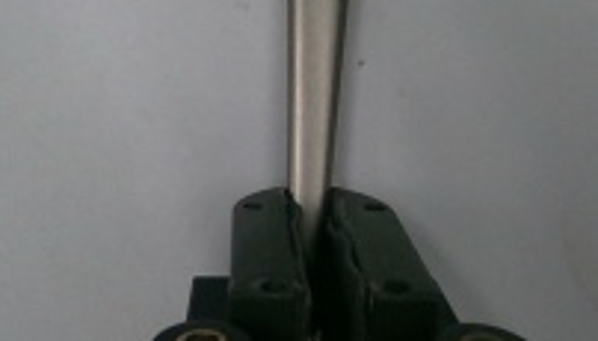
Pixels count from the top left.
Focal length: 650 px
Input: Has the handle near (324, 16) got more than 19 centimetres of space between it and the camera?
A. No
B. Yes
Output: A.
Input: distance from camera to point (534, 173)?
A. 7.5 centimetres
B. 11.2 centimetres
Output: B.
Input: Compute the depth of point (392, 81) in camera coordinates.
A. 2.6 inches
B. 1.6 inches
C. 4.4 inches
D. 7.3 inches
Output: C.
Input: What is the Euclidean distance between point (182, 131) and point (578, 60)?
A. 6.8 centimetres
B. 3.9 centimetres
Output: A.
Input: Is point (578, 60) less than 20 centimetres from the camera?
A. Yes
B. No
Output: A.
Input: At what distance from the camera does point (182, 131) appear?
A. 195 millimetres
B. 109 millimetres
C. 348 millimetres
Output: B.
